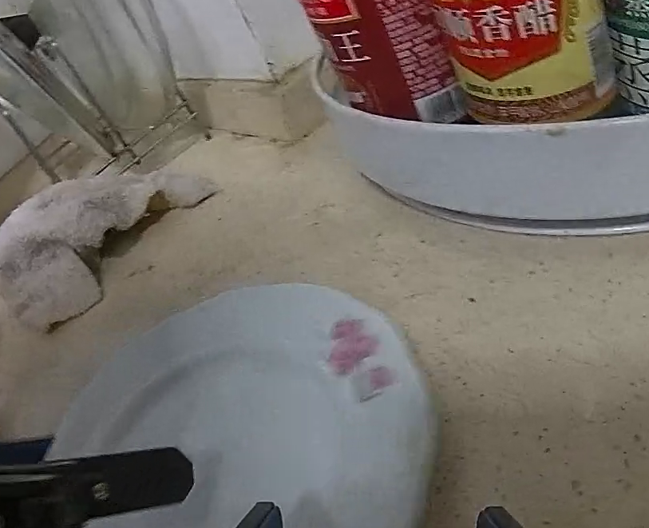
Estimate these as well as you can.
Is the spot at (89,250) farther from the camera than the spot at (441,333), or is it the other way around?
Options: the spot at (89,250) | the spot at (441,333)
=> the spot at (89,250)
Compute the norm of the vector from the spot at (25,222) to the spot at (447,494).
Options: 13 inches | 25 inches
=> 13 inches
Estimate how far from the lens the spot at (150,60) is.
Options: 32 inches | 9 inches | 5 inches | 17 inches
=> 17 inches
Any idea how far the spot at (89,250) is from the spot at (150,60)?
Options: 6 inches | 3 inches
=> 6 inches
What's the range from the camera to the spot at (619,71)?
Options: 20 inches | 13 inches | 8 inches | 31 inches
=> 8 inches
